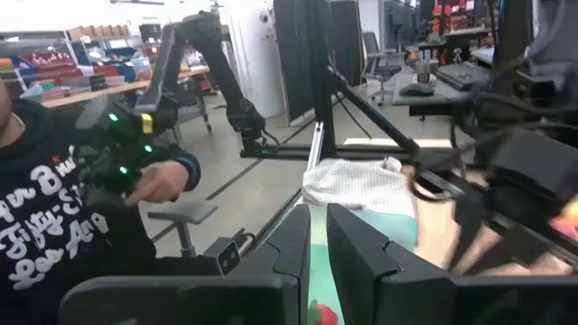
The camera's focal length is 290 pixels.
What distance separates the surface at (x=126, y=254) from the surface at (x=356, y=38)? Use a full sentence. Taking depth into account, the surface at (x=126, y=254) and the surface at (x=356, y=38) are 5.249 m apart.
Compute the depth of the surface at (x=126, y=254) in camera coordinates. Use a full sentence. The depth of the surface at (x=126, y=254) is 0.544 m.
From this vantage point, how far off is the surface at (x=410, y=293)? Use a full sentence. The camera sees the surface at (x=410, y=293) at a depth of 0.051 m.
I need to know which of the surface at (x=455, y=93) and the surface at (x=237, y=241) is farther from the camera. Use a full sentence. Between the surface at (x=237, y=241) and the surface at (x=455, y=93), the one that lies farther from the camera is the surface at (x=455, y=93).
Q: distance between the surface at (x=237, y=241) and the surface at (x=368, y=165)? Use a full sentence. The distance from the surface at (x=237, y=241) to the surface at (x=368, y=165) is 0.338 m.
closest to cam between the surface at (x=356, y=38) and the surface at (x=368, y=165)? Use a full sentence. Between the surface at (x=356, y=38) and the surface at (x=368, y=165), the one closer to the camera is the surface at (x=368, y=165).
